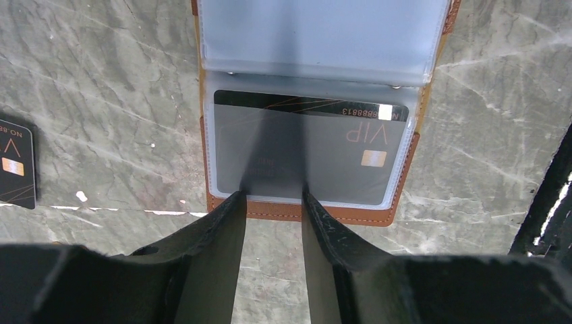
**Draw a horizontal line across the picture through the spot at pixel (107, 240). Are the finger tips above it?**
yes

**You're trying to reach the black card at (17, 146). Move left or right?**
left

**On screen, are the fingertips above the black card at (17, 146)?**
no

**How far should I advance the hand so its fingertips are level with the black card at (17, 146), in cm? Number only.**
2.1

